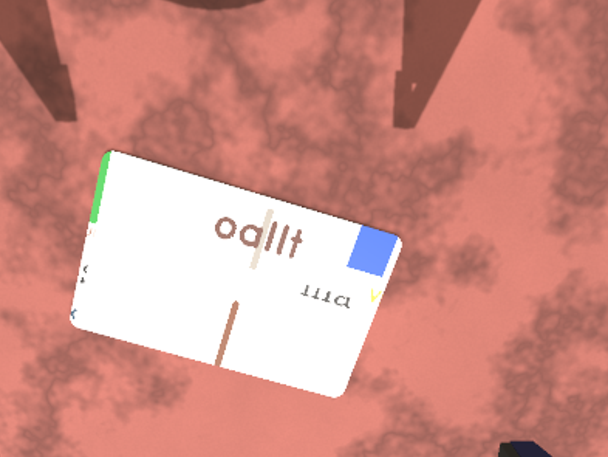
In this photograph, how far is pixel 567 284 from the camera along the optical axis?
0.18m

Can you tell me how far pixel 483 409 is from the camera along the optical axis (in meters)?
0.19

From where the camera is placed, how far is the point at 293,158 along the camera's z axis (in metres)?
0.17

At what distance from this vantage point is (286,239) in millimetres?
170

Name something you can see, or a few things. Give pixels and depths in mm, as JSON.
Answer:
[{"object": "card", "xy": [229, 274], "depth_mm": 171}]

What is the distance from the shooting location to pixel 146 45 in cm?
15.6

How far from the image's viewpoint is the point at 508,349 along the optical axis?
0.18 m

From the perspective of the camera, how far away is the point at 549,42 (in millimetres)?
162

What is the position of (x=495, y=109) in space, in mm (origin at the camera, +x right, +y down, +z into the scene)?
(49, -30, 165)

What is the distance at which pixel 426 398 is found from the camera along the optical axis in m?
0.19

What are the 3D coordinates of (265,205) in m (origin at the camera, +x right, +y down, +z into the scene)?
(-0.011, -0.006, 0.167)
